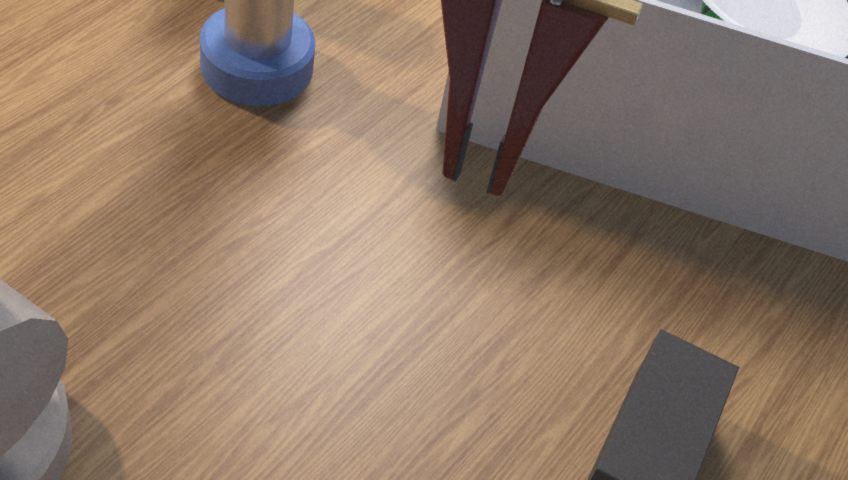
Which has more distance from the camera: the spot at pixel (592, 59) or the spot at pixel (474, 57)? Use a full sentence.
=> Comparing the spot at pixel (592, 59) and the spot at pixel (474, 57), the more distant object is the spot at pixel (592, 59).
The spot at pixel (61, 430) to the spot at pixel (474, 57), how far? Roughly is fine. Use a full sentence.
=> Measured in 3D, the distance from the spot at pixel (61, 430) to the spot at pixel (474, 57) is 32 centimeters.
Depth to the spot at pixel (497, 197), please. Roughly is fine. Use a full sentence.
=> From the lens, the spot at pixel (497, 197) is about 83 centimeters away.
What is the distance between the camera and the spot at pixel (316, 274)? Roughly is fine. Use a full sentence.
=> The spot at pixel (316, 274) is at a depth of 76 centimeters.
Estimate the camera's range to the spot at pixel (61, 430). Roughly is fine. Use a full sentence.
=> The camera depth at the spot at pixel (61, 430) is 63 centimeters.
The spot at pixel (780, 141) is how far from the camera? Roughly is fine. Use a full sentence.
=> As far as I can tell, the spot at pixel (780, 141) is 78 centimeters from the camera.
